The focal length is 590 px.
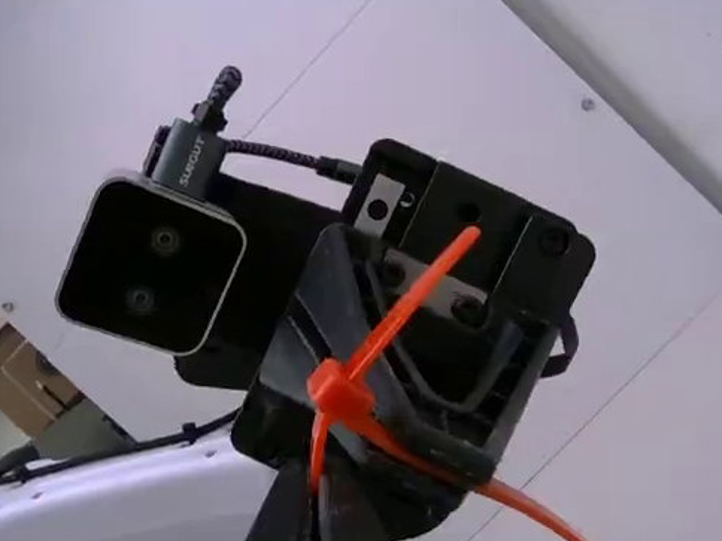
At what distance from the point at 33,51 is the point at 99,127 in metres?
0.13

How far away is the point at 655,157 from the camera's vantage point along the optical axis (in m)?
0.80

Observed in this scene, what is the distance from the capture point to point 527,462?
81.5 cm

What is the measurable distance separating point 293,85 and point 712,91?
488mm

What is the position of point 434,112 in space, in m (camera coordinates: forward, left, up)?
(0.780, -0.096, 0.207)

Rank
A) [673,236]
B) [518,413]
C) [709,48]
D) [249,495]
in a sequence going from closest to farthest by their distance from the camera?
1. [518,413]
2. [249,495]
3. [709,48]
4. [673,236]

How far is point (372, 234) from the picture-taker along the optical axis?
0.17 meters

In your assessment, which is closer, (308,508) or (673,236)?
(308,508)

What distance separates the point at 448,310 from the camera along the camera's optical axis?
149mm

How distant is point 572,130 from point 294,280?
0.71 m

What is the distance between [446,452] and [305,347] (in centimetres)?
5.7

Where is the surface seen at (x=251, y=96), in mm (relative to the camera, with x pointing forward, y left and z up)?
(764, 145, 230)

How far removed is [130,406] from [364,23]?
606 millimetres

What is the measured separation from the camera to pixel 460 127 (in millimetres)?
783

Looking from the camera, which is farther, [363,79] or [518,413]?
[363,79]

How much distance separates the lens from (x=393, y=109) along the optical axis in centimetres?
77.6

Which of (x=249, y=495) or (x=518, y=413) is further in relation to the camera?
(x=249, y=495)

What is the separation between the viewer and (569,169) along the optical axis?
79.6 cm

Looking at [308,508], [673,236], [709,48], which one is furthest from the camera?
[673,236]

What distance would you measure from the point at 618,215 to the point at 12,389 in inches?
110.53

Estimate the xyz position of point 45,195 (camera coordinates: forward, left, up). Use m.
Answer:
(0.760, 0.427, 0.101)

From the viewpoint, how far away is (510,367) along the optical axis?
0.13 m

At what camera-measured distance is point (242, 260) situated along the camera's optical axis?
173mm
